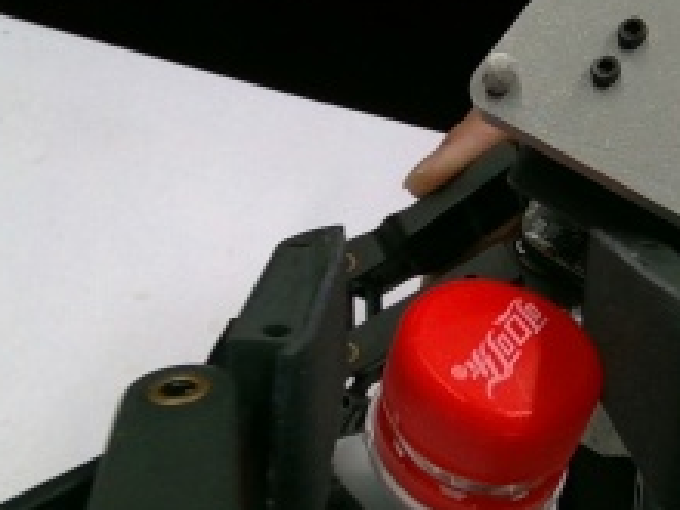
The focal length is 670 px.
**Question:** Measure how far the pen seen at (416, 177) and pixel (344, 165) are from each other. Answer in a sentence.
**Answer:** I don't see the pen anywhere in the frame.

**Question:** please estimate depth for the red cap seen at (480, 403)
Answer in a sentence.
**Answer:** The z-distance from the camera to the red cap seen at (480, 403) is 9.2 cm.

